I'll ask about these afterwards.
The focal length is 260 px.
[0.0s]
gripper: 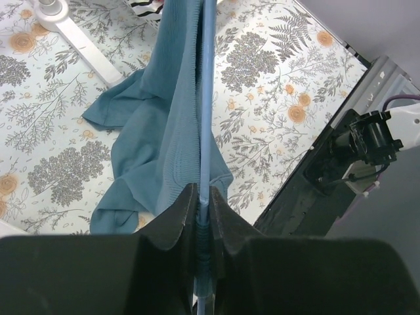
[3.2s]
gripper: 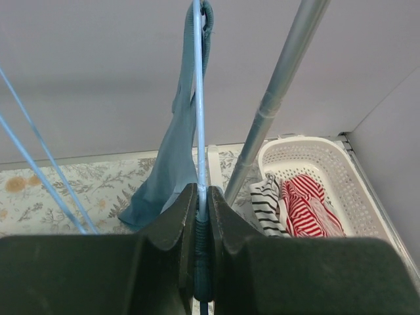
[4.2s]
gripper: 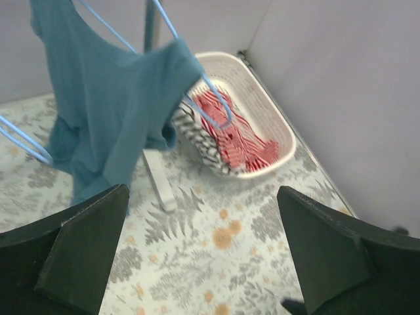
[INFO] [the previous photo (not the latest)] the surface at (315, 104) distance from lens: 65 centimetres
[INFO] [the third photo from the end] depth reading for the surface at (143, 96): 45 centimetres
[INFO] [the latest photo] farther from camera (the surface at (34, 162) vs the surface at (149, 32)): The surface at (34, 162)
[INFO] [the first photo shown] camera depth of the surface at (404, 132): 37 centimetres
